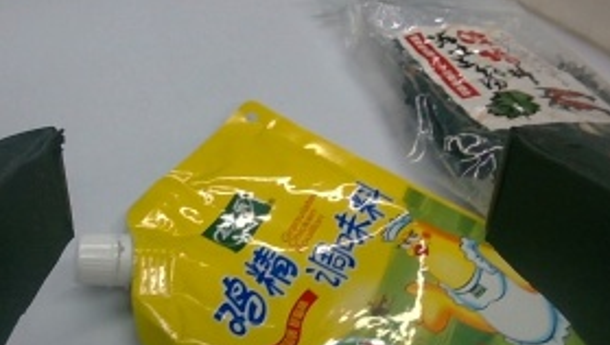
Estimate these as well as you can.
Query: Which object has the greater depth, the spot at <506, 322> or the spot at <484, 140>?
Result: The spot at <484, 140>
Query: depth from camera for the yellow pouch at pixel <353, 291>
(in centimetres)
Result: 19.7 cm
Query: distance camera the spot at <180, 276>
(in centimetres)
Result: 18.4 cm
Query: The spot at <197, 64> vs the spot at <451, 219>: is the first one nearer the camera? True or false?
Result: False
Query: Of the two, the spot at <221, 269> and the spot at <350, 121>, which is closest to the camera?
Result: The spot at <221, 269>
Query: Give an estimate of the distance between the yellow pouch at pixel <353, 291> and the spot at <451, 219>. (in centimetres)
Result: 7.0 cm
